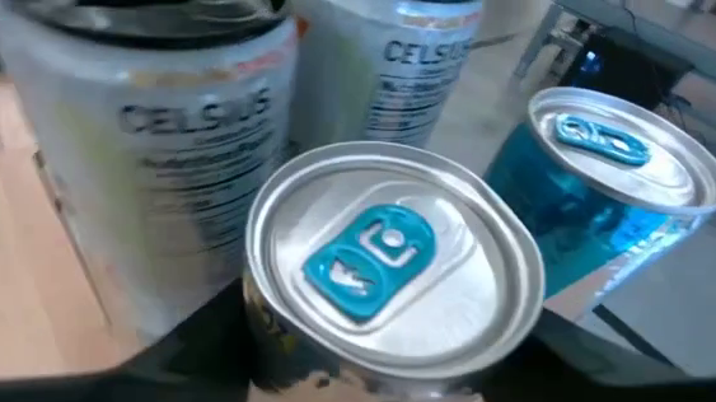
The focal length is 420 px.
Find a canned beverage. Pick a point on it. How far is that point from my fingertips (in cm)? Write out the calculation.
Where the fingertips would meet: at (357, 298), depth ≈ 10.9 cm
Canned beverage: at (608, 182), depth ≈ 10.3 cm
Ahead = object depth − fingertip depth = 10.3 − 10.9 = -0.6 cm
Right of the fingertips ≈ 6.2 cm
Down from the fingertips ≈ -3.0 cm
Total distance = √(ahead² + right² + down²) = √((-0.6)² + 6.2² + (-3.0)²) = 6.9 cm
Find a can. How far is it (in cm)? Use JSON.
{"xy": [383, 46], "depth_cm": 10.7}
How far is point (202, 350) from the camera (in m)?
0.069
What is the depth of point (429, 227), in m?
0.079
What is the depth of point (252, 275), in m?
0.072
